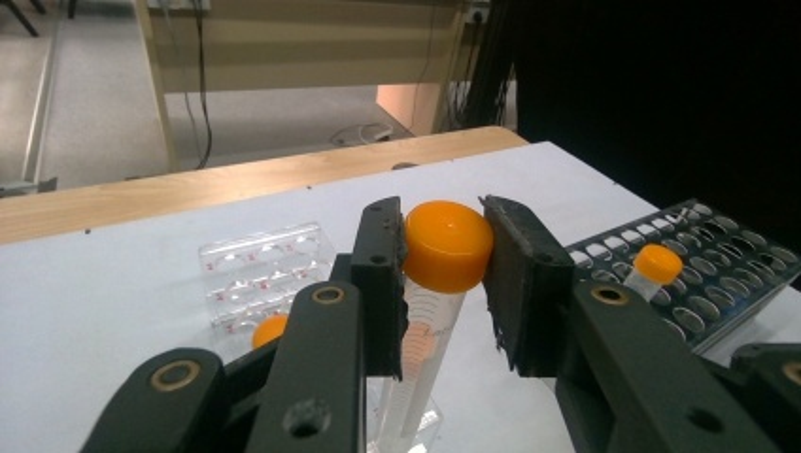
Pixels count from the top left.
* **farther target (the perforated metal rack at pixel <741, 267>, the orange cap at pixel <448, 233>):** perforated metal rack
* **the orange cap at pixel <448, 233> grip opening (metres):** 0.019
